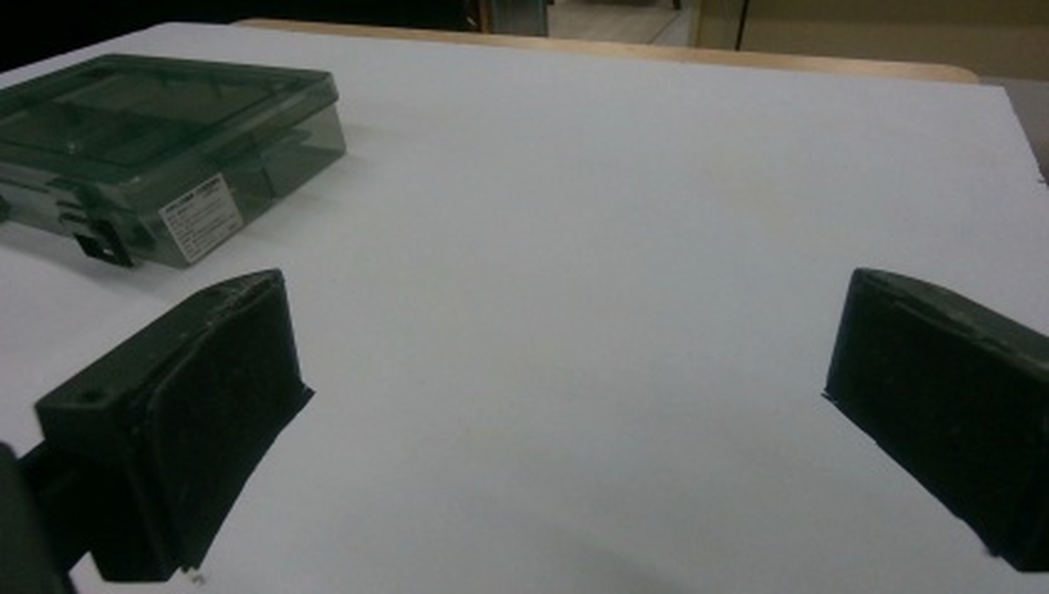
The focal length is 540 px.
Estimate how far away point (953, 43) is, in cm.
120.4
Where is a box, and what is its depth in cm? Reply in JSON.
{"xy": [159, 147], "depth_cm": 24.5}
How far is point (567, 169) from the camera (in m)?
0.297
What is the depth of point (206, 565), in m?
0.144
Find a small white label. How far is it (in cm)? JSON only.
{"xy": [201, 216], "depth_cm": 25.0}
